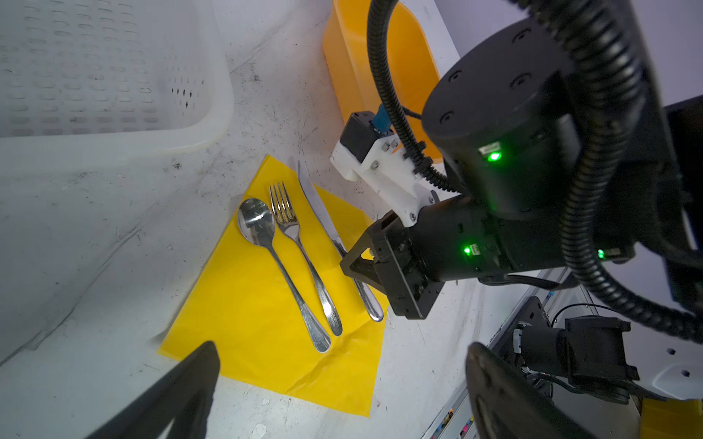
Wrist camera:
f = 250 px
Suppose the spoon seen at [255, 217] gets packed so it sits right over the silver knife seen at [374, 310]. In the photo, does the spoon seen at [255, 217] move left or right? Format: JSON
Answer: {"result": "right"}
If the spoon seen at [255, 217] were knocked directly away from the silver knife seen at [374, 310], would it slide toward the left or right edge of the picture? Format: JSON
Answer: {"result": "left"}
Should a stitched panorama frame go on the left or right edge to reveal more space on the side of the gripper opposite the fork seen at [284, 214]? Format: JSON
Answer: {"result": "right"}
